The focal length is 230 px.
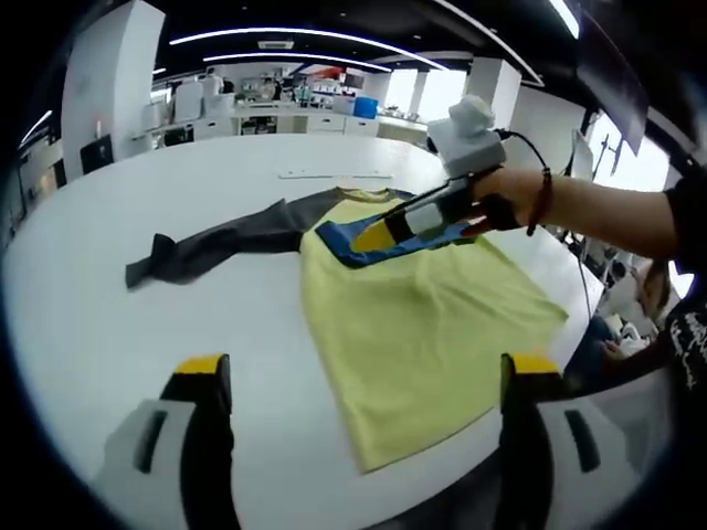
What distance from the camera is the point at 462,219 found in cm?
20.2

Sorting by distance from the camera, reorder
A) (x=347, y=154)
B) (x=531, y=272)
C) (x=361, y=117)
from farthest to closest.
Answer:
(x=361, y=117)
(x=347, y=154)
(x=531, y=272)

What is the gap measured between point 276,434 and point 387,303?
171mm

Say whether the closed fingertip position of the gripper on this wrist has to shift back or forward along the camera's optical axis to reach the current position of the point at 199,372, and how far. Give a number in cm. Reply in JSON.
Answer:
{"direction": "back", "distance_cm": 5.4}

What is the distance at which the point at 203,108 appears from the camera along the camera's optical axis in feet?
4.920

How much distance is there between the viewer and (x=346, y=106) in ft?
7.878

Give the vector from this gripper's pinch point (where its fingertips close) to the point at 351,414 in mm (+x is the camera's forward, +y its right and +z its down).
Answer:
(25, -6, 66)

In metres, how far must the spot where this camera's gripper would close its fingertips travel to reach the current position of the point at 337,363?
0.072

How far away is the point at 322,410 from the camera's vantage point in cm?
15.0

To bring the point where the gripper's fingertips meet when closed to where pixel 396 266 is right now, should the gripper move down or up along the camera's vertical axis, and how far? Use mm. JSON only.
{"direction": "up", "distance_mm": 43}

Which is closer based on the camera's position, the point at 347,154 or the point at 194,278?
the point at 194,278

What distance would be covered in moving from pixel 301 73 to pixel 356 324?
21.626ft

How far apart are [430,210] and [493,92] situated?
4407mm

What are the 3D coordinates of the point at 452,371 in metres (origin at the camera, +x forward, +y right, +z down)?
(0.191, 0.084, 0.104)

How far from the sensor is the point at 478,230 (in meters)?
0.238

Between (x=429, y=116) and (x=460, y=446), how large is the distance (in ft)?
19.808

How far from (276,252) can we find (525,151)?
499.9cm

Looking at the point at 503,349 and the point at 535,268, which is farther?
the point at 535,268

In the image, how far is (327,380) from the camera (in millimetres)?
171

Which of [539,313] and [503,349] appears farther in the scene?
[539,313]

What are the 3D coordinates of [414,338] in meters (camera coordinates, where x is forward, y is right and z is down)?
(0.216, 0.051, 0.076)

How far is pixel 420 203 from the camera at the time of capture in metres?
0.207

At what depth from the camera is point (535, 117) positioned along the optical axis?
9.673ft

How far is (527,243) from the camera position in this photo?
46.4 cm

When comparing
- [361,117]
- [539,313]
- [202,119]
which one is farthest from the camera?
[361,117]

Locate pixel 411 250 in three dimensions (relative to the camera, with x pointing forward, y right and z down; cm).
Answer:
(33.2, 7.0, -1.6)

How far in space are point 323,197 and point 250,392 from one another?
364mm
